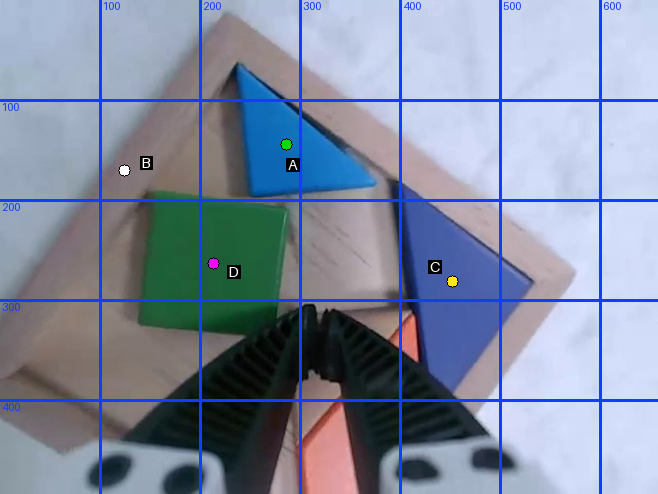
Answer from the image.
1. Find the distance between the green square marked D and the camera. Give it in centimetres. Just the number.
12.8
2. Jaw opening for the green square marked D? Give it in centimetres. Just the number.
3.8
